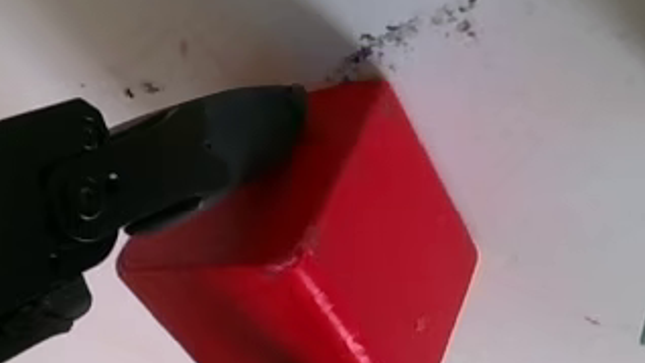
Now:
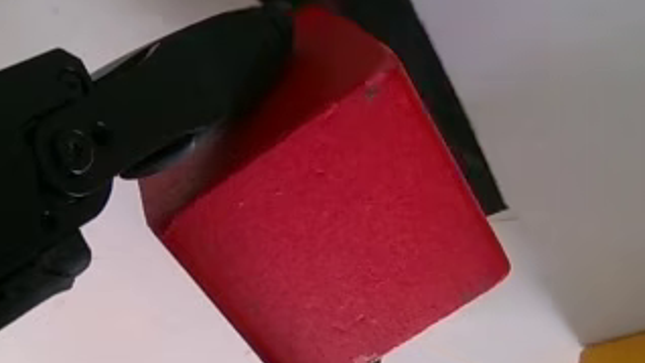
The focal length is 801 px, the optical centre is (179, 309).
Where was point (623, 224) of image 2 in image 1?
out of view
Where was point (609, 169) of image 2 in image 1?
out of view
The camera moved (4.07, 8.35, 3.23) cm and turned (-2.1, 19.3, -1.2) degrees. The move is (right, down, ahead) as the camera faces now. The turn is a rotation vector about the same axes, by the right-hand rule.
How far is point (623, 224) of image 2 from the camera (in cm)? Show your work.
Match in image 1: out of view, so can't triangulate
Depth by eye ≈ 18.6 cm
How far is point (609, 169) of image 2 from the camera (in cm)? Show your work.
Match in image 1: out of view, so can't triangulate
Depth by eye ≈ 17.6 cm
